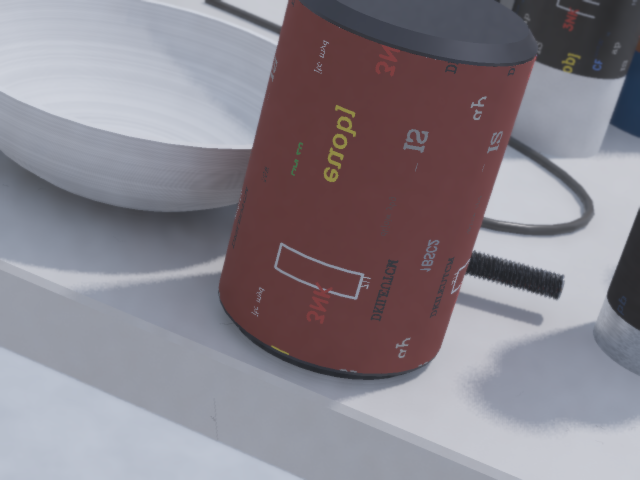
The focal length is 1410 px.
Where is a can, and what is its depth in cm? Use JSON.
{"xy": [372, 178], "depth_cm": 39.5}
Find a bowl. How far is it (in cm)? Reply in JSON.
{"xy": [131, 91], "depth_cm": 56.4}
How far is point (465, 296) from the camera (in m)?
0.499
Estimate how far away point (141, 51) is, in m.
0.570
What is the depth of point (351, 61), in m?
0.385
